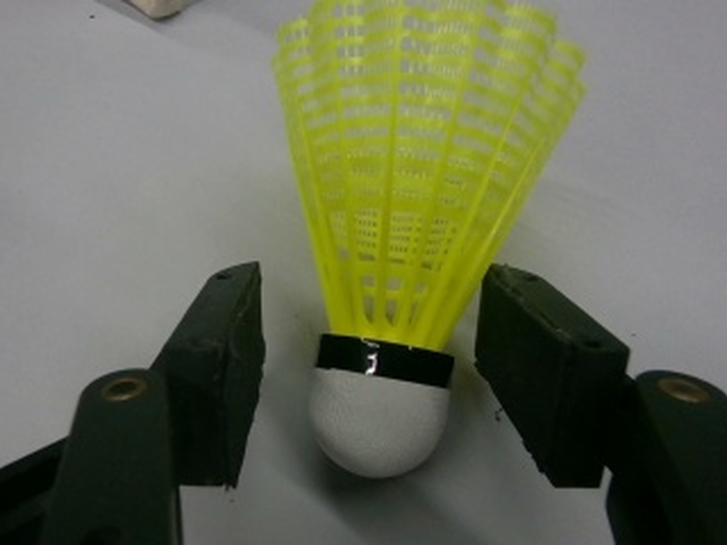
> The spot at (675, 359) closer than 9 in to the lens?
Yes.
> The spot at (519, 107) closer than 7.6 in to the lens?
Yes.
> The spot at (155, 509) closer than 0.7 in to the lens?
No.
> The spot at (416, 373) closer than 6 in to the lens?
Yes.
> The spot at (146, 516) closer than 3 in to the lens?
Yes.
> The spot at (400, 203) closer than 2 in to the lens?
No.
